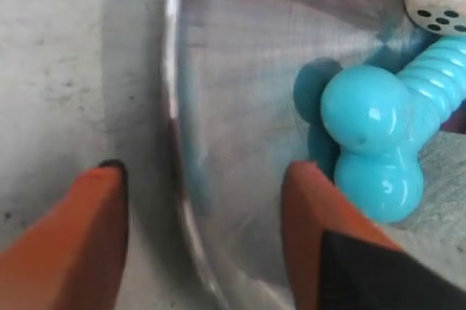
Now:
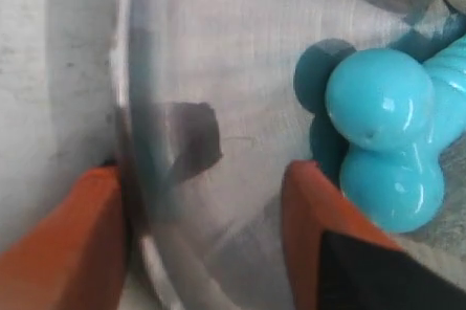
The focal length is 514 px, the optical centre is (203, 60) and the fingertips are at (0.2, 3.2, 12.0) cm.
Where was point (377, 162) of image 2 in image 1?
[366, 163]
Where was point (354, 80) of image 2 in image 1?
[344, 94]
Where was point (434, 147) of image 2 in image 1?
[413, 148]
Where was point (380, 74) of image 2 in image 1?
[366, 89]
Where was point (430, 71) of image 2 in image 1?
[405, 83]
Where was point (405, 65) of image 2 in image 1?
[386, 80]
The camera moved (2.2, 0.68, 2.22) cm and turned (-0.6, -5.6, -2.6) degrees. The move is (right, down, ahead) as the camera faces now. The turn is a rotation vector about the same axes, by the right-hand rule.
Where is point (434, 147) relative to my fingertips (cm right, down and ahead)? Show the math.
Same point in image 1: (413, 148)
Lens distortion: small
Without the rotation = (413, 148) rotated by (0.6, 5.6, 2.6) degrees = (469, 157)
Disparity in x = 469 - 434 = 35 px
Pixels from centre = 469 - 203 = 266 px
Depth = (focal length · move right - pixels from centre · move ahead) / disparity = (514 · 2.2 - 266 · 2.22) / 35 = (1130.8 - 590.52) / 35 = 540.28 / 35 = 15.4 cm
Right of the camera = (x - centre x) · depth / focal length = (434 - 203) · 15.4 / 514 = 6.9 cm
Down from the camera = (y - centre y) · depth / focal length = (147 - 60) · 15.4 / 514 = 2.6 cm
From the fingertips = (right, down, depth) - fingertips = (6.9, 2.6, 15.4) - (0.2, 3.2, 12.0) = (6.7, -0.6, 3.4) cm
Would the fingertips close on that exact spot? no
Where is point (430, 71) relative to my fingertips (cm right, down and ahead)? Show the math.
Same point in image 1: (405, 83)
Lens distortion: small
Without the rotation = (405, 83) rotated by (0.6, 5.6, 2.6) degrees = (464, 89)
Disparity in x = 464 - 430 = 34 px
Pixels from centre = 464 - 203 = 261 px
Depth = (focal length · move right - pixels from centre · move ahead) / disparity = (514 · 2.2 - 261 · 2.22) / 34 = (1130.8 - 579.42) / 34 = 551.38 / 34 = 16.2 cm
Right of the camera = (x - centre x) · depth / focal length = (430 - 203) · 16.2 / 514 = 7.2 cm
Down from the camera = (y - centre y) · depth / focal length = (71 - 60) · 16.2 / 514 = 0.3 cm
From the fingertips = (right, down, depth) - fingertips = (7.2, 0.3, 16.2) - (0.2, 3.2, 12.0) = (7.0, -2.9, 4.2) cm
Would the fingertips close on that exact spot? no
